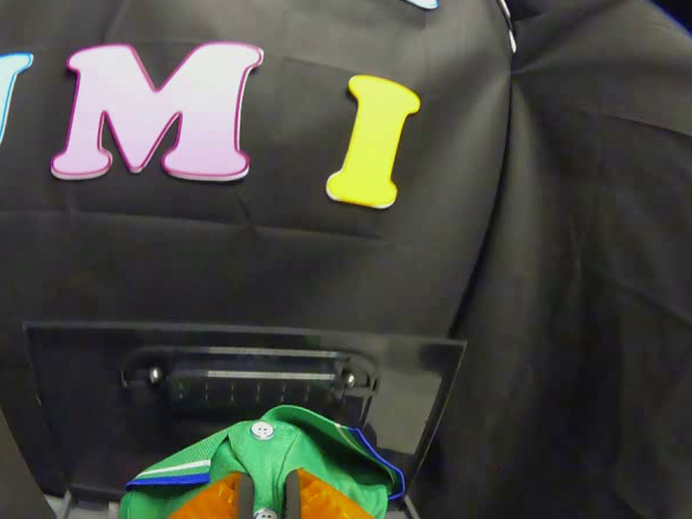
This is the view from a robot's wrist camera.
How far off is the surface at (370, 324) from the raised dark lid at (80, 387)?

approx. 66.8 cm

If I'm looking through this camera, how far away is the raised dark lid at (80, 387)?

approx. 22.0 cm

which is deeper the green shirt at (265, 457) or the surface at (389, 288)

the surface at (389, 288)

